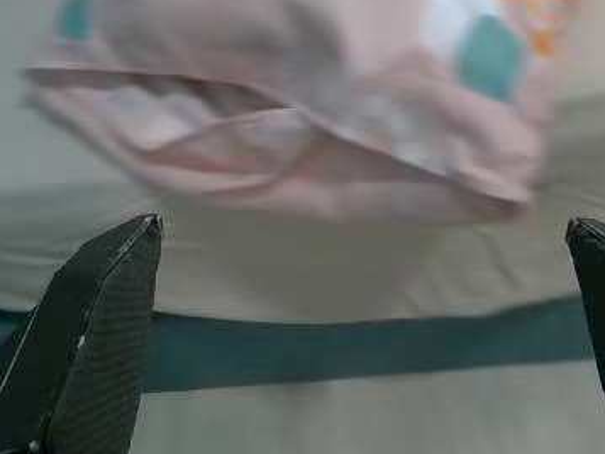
The camera is separated from point (204, 397) by 884 millimeters.
The camera is separated from point (485, 260) by 604 millimeters.
From where the picture was taken, point (405, 431) is about 839 millimeters away.
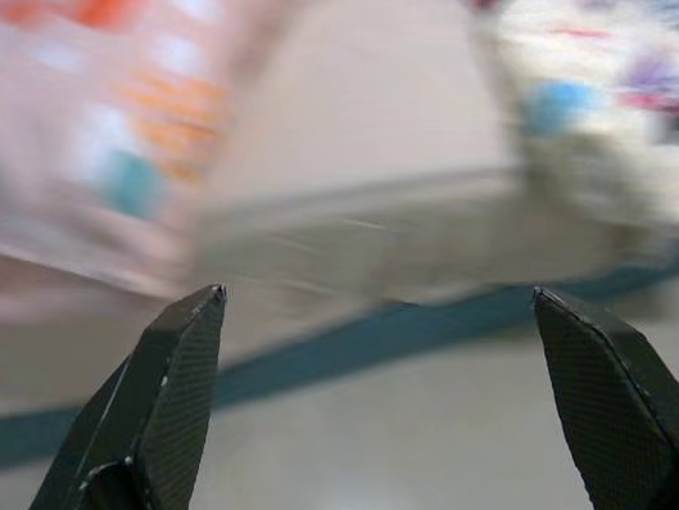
The camera is separated from point (449, 439) by 874 millimeters.
The camera is separated from point (610, 13) by 888 millimeters.
From where the picture was taken, point (398, 0) is about 828 millimeters away.
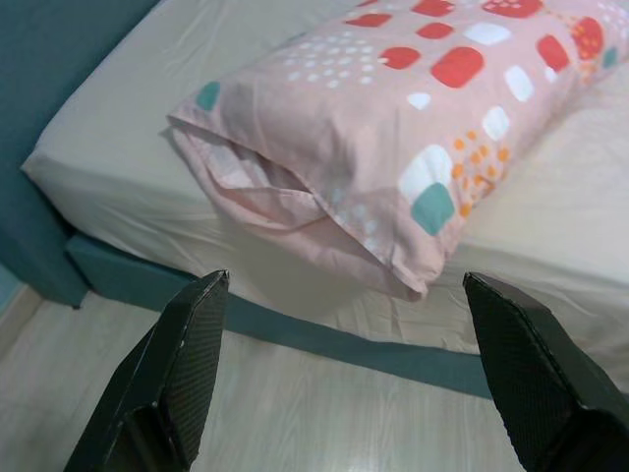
The camera is separated from point (558, 384) by 70 millimeters.
The camera is separated from point (311, 190) by 454 millimeters.
From where the picture was taken, point (499, 249) is about 490 millimeters away.
